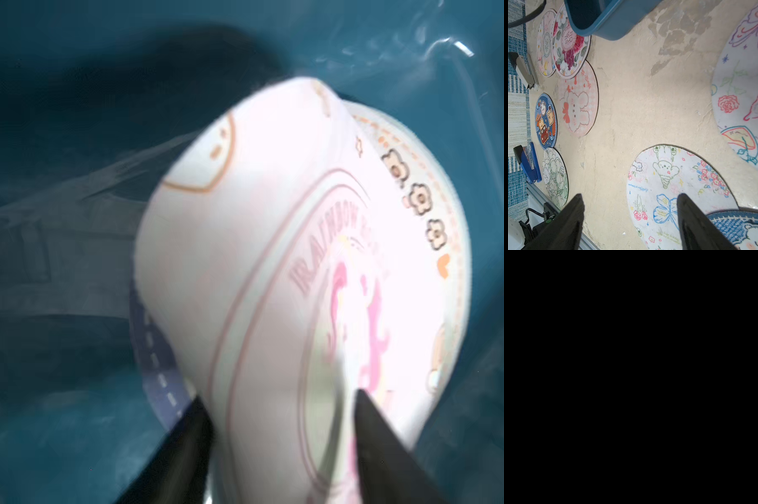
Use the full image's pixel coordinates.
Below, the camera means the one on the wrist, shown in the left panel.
Prompt: Please tell me the depth of the white flower-bordered coaster at pixel (x=425, y=196) as seen from the camera. Roughly is fine.
Response: 6 inches

Prompt: Estimate how far from the lens the spot at (x=138, y=393) is. Roughly is fine.
Response: 5 inches

Prompt: Find the depth of the spot at (x=68, y=290). Roughly is fine.
Response: 4 inches

Prompt: Work out whether the spot at (x=90, y=355) or the spot at (x=443, y=154) is the more distant one.
Response: The spot at (x=443, y=154)

Prompt: In this picture, how far from the camera is the spot at (x=475, y=393)? Roughly is fine.
Response: 6 inches

Prompt: What distance separates the spot at (x=369, y=117) from the camera? Roughly is fine.
Response: 5 inches

